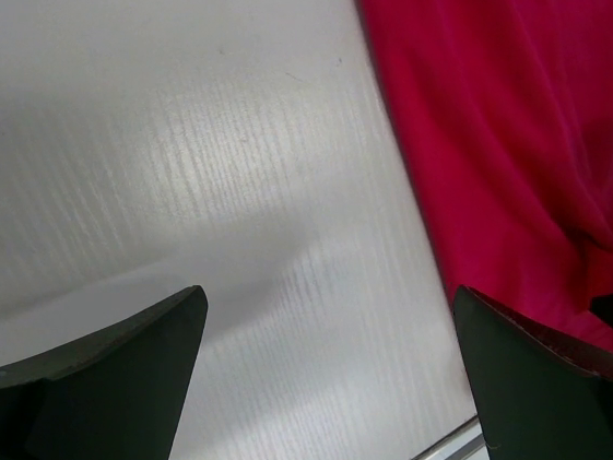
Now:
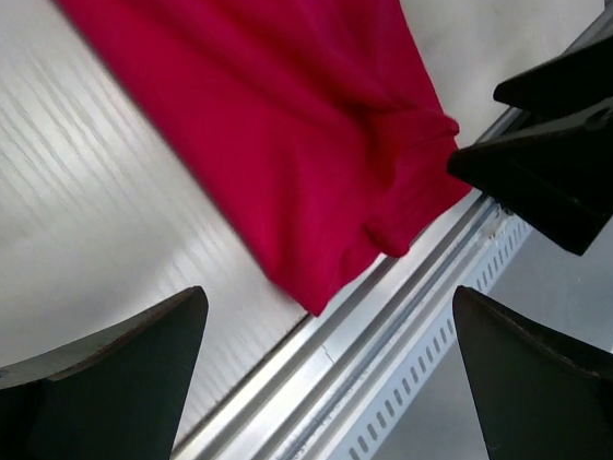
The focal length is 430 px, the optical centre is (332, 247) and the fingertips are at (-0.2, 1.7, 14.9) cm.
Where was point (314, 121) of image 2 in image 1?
[541, 239]
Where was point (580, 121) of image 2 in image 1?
out of view
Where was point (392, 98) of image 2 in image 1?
out of view
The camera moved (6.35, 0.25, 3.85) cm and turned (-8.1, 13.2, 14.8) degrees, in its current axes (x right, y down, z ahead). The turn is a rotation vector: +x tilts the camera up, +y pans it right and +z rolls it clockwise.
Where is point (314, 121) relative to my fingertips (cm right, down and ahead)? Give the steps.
Same point in image 1: (541, 239)
Lens distortion: small
With the camera's turn undone = (541, 239) rotated by (8.1, -13.2, -14.8) degrees = (417, 143)
Shift in x = 417 − 314 = 103 px
Pixels from centre = 417 − 332 = 85 px
Depth = (focal length × move right − pixels from centre × move ahead) ÷ shift = (430 × 6.35 − 85 × 3.85) ÷ 103 = (2730.5 − 327.25) ÷ 103 = 2403.25 ÷ 103 = 23.3 cm
Right of the camera = (x − centre x) × depth ÷ focal length = (314 − 332) × 23.3 ÷ 430 = -1.0 cm
Down from the camera = (y − centre y) × depth ÷ focal length = (121 − 247) × 23.3 ÷ 430 = -6.8 cm
Offset = (right, down, depth) − fingertips = (-1.0, -6.8, 23.3) − (-0.2, 1.7, 14.9) = (-0.8, -8.5, 8.4) cm
Between the fingers? no
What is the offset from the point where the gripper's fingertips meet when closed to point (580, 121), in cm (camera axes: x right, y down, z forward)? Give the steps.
Same point in image 1: out of view, so can't triangulate
Depth by eye ≈ 18.0 cm
Right of the camera = (x − centre x) × depth ÷ focal length = (580 − 332) × 18.0 ÷ 430 = 10.4 cm
Down from the camera = (y − centre y) × depth ÷ focal length = (121 − 247) × 18.0 ÷ 430 = -5.3 cm
Offset = (right, down, depth) − fingertips = (10.4, -5.3, 18.0) − (-0.2, 1.7, 14.9) = (10.6, -7.0, 3.1) cm
Between the fingers? no
